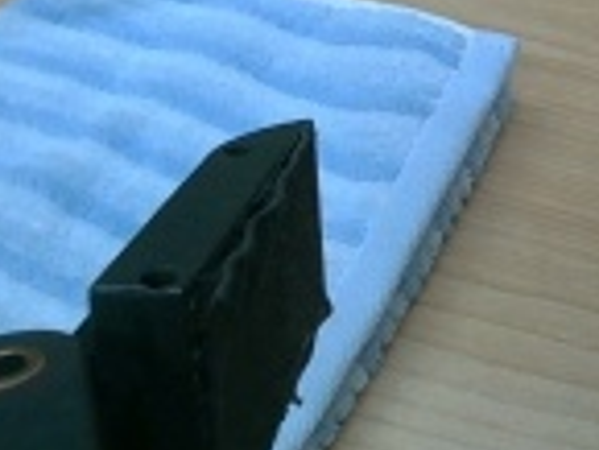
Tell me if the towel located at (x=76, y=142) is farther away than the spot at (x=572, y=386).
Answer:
Yep
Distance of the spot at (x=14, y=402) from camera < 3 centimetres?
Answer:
Nope
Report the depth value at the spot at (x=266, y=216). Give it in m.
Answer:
Roughly 0.085 metres
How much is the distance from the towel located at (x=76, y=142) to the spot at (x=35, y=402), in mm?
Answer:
Roughly 174 millimetres
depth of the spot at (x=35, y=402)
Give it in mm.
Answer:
Roughly 68 millimetres
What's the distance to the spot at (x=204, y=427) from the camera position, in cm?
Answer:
Roughly 7.4 centimetres
